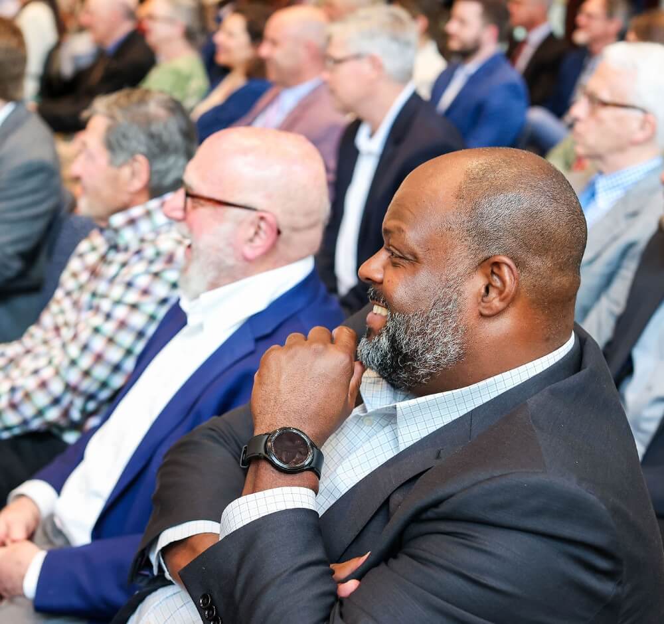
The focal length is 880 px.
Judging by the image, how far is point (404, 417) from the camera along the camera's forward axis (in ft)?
3.98

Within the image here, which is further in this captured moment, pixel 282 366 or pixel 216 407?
pixel 216 407

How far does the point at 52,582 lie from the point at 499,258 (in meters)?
1.01

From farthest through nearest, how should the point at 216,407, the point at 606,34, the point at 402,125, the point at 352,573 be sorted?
the point at 606,34
the point at 402,125
the point at 216,407
the point at 352,573

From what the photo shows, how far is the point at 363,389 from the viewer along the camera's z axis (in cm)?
133

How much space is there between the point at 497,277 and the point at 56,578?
0.98m

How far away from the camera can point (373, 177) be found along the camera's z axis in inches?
124

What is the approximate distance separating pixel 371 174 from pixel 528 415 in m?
2.25

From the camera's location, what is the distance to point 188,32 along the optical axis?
547cm

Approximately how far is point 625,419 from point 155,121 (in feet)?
5.33

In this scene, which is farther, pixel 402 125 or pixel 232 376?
pixel 402 125

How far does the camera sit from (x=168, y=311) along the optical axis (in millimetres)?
1982

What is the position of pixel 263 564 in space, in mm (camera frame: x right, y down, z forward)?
(-82, 303, 1055)

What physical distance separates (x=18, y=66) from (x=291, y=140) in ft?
5.47

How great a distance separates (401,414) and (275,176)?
74 centimetres

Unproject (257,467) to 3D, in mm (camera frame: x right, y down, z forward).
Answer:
(-97, 204, 1157)

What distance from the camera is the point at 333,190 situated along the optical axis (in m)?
3.44

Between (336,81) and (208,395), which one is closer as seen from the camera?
(208,395)

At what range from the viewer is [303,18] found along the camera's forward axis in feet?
14.2

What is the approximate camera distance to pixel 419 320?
3.92 ft

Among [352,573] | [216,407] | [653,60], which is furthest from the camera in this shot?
[653,60]

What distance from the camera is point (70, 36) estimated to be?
6.28 meters

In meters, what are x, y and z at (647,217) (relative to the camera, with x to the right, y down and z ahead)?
(0.80, -0.24, 2.24)
